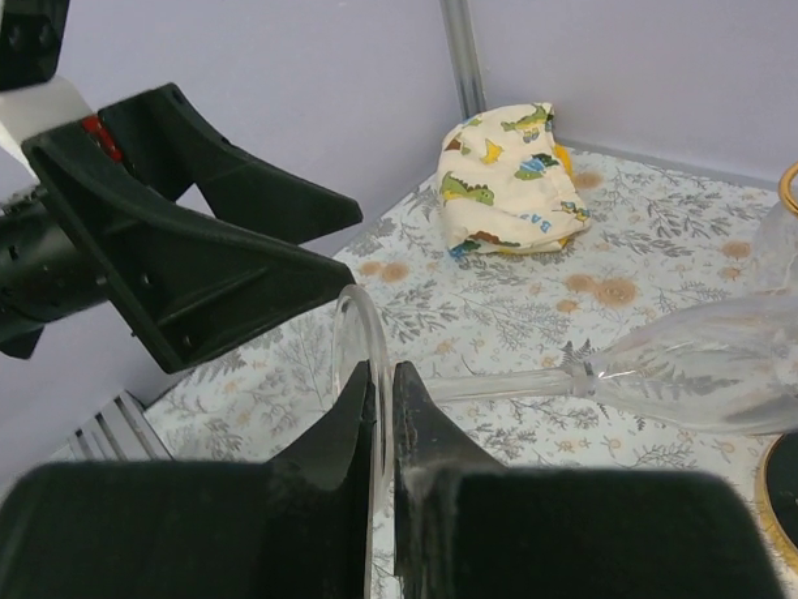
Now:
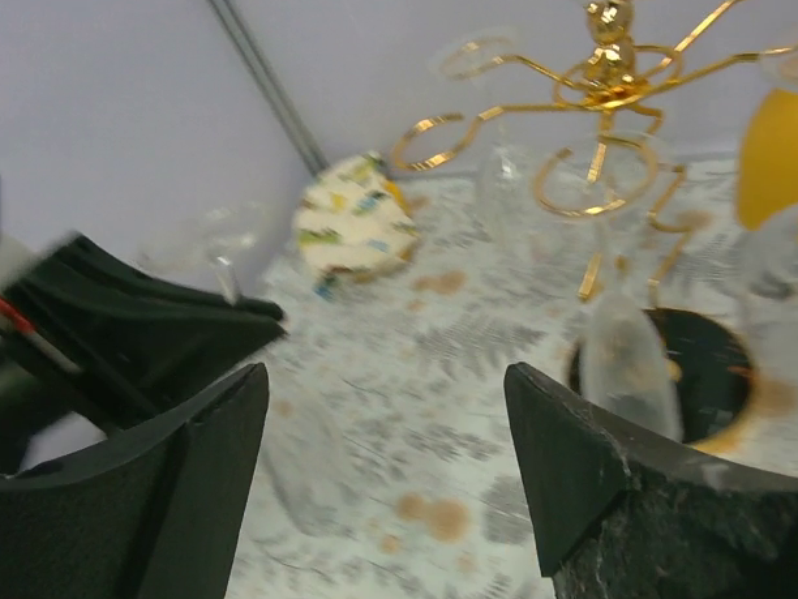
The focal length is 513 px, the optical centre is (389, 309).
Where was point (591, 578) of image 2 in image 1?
on the gripper
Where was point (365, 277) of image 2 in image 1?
[511, 252]
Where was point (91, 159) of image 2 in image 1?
[249, 38]
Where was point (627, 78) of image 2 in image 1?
out of view
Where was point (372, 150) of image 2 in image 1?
[547, 103]
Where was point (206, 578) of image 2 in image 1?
on the gripper
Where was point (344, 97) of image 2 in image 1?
[538, 31]
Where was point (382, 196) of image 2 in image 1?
[549, 161]
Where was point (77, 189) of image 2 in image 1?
[227, 70]
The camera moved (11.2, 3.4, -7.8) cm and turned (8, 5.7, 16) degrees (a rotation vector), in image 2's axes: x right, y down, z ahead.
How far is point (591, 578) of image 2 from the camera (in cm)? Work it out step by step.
In image 1: it moves with the camera, so can't triangulate
Depth by eye ~ 8.8 cm
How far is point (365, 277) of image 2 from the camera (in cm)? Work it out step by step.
In image 1: (511, 252)
Lens distortion: small
With the camera's turn undone = (511, 252) rotated by (-8, -5.7, -16) degrees = (448, 300)
Shift in x = 448 - 365 = 83 px
Pixels from centre = 448 - 389 = 59 px
Depth = (focal length * move right - pixels from centre * move ahead) / shift = (513 * 11.2 - 59 * (-7.8)) / 83 = (5745.6 - (-460.2)) / 83 = 6205.8 / 83 = 74.8 cm
